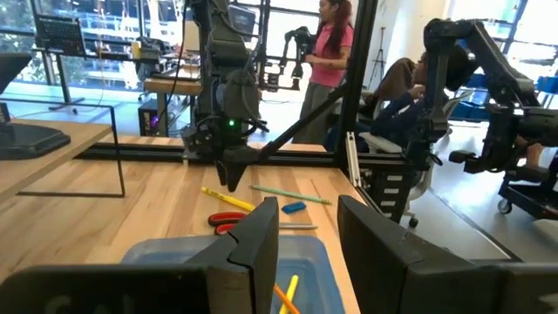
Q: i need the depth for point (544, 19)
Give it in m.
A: 3.57 meters
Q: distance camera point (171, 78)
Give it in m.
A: 1.98 meters
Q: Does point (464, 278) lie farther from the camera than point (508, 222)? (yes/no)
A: no
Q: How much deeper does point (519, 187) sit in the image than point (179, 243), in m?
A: 1.99 meters
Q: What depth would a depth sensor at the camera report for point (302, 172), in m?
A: 0.76 meters
